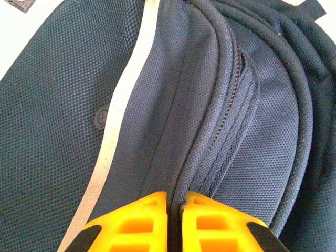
Q: If I want the fingers aimed exactly at the navy-blue fabric backpack at (52, 131), how do I shift them without going forward (millimetres)?
A: left 74 and up 15
Q: how far away is the navy-blue fabric backpack at (52, 131) from the camera in this shot
[millimetres] Digits only.
A: 124
